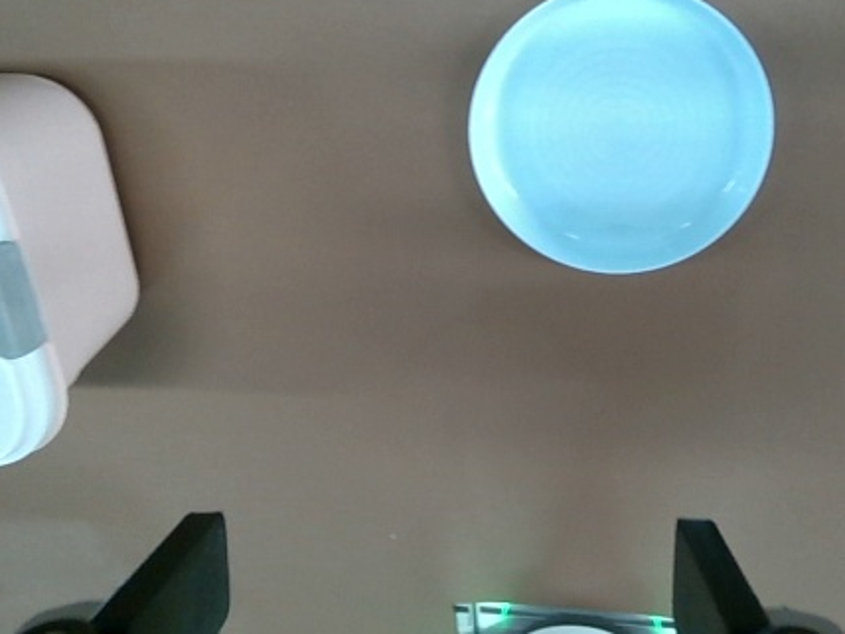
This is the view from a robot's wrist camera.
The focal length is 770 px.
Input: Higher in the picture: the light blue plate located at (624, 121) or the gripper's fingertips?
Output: The light blue plate located at (624, 121)
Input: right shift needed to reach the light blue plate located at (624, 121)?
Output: Yes
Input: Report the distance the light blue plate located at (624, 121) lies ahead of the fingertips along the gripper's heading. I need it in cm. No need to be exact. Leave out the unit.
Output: 33
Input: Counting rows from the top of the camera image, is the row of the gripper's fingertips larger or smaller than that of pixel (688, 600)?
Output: Smaller
